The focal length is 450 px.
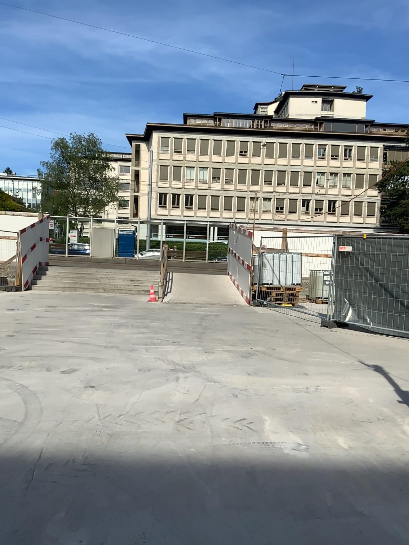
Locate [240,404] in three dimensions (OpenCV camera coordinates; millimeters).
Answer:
(378, 1410, 4637)

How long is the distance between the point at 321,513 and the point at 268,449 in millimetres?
860

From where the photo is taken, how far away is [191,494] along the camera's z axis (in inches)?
117

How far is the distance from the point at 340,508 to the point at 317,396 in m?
2.15

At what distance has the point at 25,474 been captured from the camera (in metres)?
3.07

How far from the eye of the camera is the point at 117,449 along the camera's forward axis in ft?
11.5

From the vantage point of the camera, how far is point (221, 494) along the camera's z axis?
2998 millimetres

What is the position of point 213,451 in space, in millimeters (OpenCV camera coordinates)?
(74, 1458, 3580)

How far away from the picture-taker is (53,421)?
3.98m

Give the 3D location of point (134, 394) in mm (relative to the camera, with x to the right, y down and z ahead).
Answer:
(-734, 1346, 4797)

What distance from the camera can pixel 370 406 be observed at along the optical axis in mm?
4746

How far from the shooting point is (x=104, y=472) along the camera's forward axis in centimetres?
316

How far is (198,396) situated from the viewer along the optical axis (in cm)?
481

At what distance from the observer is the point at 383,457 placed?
3.59 m
